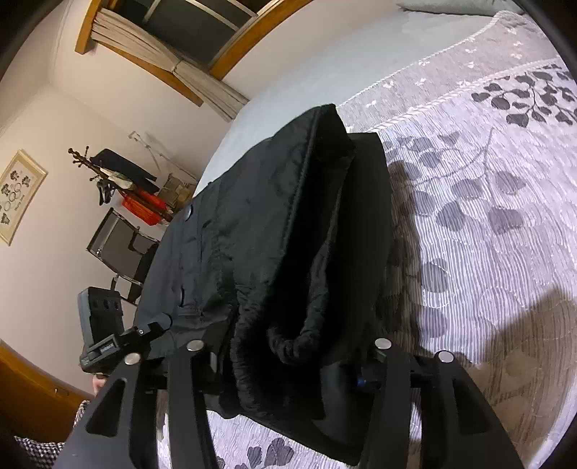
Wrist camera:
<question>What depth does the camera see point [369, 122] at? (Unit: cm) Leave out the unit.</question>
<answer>24.3</answer>
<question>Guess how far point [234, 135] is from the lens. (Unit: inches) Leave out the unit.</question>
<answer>36.2</answer>
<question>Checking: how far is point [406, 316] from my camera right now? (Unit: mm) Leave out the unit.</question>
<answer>107</answer>
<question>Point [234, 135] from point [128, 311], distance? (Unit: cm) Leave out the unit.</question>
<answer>201.3</answer>
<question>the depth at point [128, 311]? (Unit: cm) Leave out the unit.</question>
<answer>176.4</answer>
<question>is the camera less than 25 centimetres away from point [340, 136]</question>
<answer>Yep</answer>
